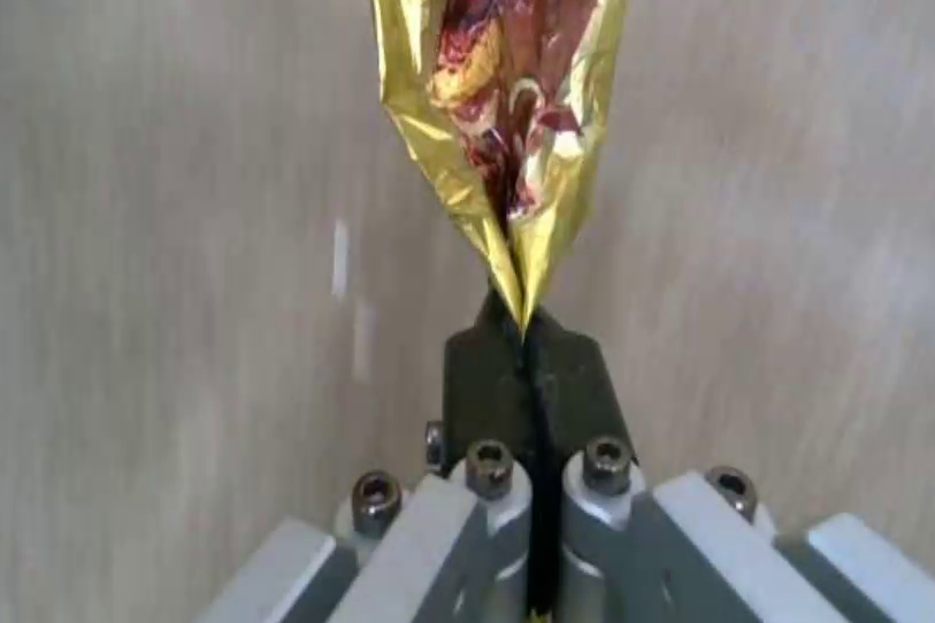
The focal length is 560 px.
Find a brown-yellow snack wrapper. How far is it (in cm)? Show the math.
Position in the image: (438, 99)
Edges: (392, 118), (606, 118)
Apparent size = 606 − 392 = 214 px
True size ≈ 5.1 cm
Distance from the camera = focal length × true size / apparent size = 560 × 5.1 / 214 = 13.3 cm
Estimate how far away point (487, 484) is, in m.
0.092
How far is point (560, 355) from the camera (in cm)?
12.2
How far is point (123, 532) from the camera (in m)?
0.191
